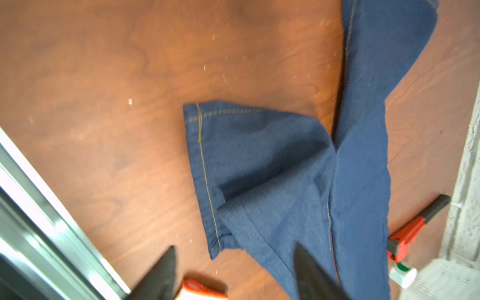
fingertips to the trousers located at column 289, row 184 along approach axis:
8.4cm
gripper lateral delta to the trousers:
right 5.8cm
